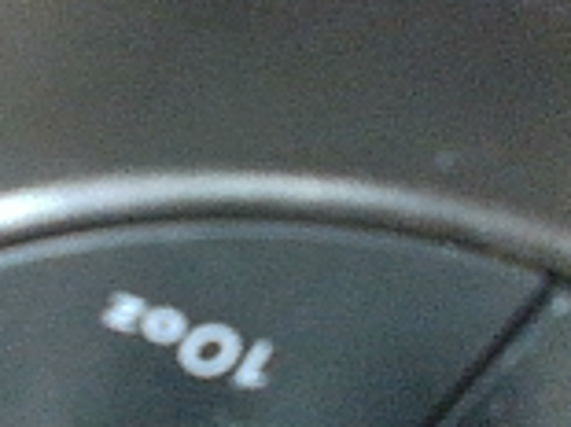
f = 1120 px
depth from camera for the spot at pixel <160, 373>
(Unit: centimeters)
5.3 centimeters, roughly.
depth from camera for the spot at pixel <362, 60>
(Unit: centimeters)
4.4 centimeters, roughly.
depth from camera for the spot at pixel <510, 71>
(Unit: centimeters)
4.5 centimeters, roughly.
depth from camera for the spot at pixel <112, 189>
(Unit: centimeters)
4.7 centimeters, roughly.
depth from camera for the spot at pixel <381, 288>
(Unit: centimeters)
5.1 centimeters, roughly.
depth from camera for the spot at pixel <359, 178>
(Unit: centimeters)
4.7 centimeters, roughly.
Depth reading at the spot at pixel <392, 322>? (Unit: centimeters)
Its depth is about 5.2 centimeters.
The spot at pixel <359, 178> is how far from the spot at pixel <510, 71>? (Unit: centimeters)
Estimated: 0.7 centimeters.
